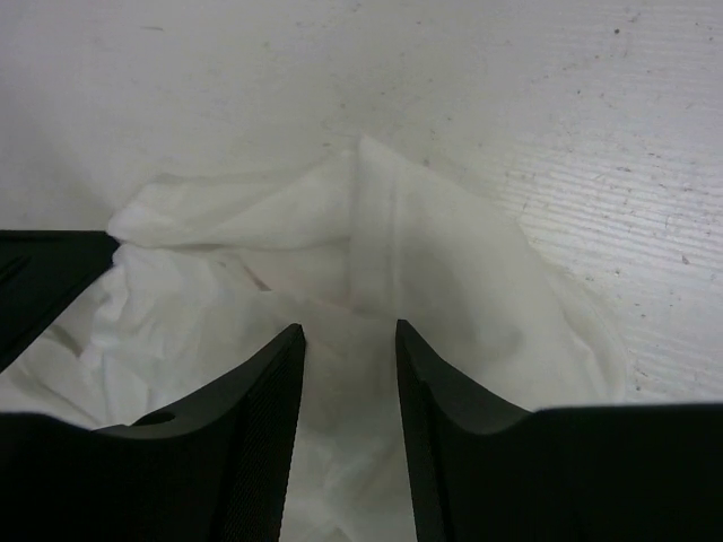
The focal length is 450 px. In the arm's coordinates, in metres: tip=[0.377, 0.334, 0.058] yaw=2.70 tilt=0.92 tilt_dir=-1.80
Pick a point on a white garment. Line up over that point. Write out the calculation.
White garment: pixel (357, 245)
Going straight down, the gripper lands at: (370, 325)
Offset right in the image: about -0.004 m
Offset up in the image: about 0.031 m
Image right, in the arm's axes = (cos(yaw), sin(yaw)) = (cos(2.70), sin(2.70)) = (-0.904, 0.427)
Image up, in the arm's axes = (-sin(yaw), cos(yaw)) = (-0.427, -0.904)
Move = offset right * image right + offset up * image up = -0.004 * (-0.904, 0.427) + 0.031 * (-0.427, -0.904) = (-0.010, -0.030) m
Target = tip + move = (0.377, 0.334) + (-0.010, -0.030) = (0.367, 0.304) m
Length of the move = sqrt((-0.010)^2 + (-0.030)^2) = 0.032 m
Lined up before moving (within 0.02 m)? 0.032 >= 0.02, so no
